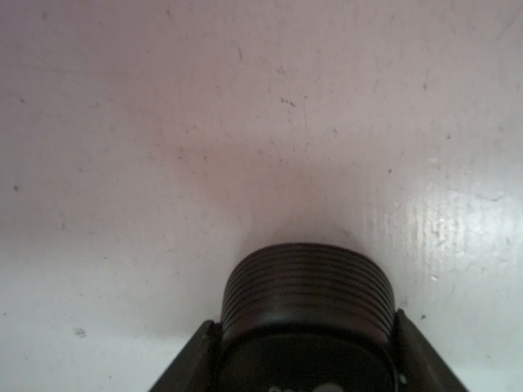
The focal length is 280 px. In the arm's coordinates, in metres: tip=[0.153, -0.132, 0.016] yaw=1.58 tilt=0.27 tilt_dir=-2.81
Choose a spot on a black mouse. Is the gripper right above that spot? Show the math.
Black mouse: at (305, 322)
Spot straight below the gripper: (302, 335)
Gap right in the picture ≈ 0.002 m
Gap up in the picture ≈ 0.016 m
Picture right, in the arm's axes = (cos(yaw), sin(yaw)) = (cos(1.58), sin(1.58)) = (-0.009, 1.000)
Picture up, in the arm's axes = (-sin(yaw), cos(yaw)) = (-1.000, -0.009)
Move = gap right * picture right + gap up * picture up = 0.002 * (-0.009, 1.000) + 0.016 * (-1.000, -0.009) = (-0.016, 0.002) m
Target = tip + move = (0.153, -0.132) + (-0.016, 0.002) = (0.137, -0.130) m
Distance to move = sqrt((-0.016)^2 + 0.002^2) = 0.016 m
Lined up (within 0.02 m)? 0.016 < 0.02, so yes
